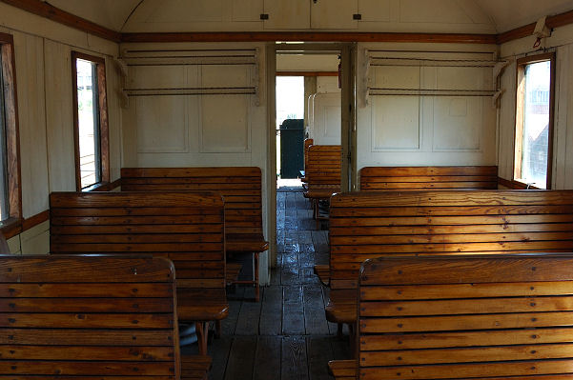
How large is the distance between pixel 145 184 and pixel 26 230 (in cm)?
266

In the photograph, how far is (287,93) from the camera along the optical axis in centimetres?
1835

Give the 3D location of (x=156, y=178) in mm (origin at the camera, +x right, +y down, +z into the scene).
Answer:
(-1571, -141, 7440)

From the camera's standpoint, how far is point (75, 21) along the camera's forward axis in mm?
5752

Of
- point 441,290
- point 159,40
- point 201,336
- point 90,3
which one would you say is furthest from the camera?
point 159,40

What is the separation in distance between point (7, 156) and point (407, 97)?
15.5ft

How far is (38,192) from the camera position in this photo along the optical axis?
16.7 feet

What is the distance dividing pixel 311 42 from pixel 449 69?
5.84 ft

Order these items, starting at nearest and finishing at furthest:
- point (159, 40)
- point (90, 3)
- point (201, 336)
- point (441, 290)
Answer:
point (441, 290), point (201, 336), point (90, 3), point (159, 40)

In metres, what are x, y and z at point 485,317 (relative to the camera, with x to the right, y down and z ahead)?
(0.95, 0.61, 2.84)

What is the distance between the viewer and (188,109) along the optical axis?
7480mm

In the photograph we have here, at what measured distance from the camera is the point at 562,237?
5133 millimetres

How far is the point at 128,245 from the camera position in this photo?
16.5 feet

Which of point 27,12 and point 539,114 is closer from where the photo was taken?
point 27,12

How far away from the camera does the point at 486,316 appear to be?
2842 millimetres

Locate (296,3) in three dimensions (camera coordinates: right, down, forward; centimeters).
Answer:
(12, -225, 724)

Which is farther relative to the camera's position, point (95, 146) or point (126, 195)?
point (95, 146)

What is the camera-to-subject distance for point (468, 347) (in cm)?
285

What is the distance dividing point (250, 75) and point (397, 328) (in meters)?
5.07

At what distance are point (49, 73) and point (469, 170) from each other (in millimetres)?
5002

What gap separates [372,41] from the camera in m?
7.36

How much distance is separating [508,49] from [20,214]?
18.3ft

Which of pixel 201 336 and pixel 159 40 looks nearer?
pixel 201 336
